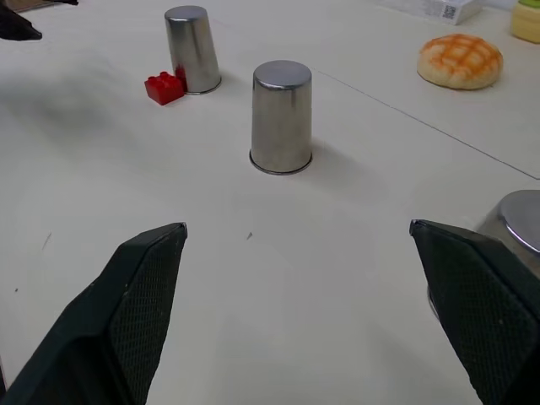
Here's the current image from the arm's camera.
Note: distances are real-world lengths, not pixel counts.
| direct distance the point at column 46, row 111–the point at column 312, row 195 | 30.4 centimetres |
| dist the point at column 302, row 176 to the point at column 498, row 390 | 23.2 centimetres |
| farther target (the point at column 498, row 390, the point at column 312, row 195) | the point at column 312, row 195 |
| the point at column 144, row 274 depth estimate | 7.0 centimetres |
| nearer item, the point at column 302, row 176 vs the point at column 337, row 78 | the point at column 302, row 176 |
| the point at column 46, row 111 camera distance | 35.9 centimetres |
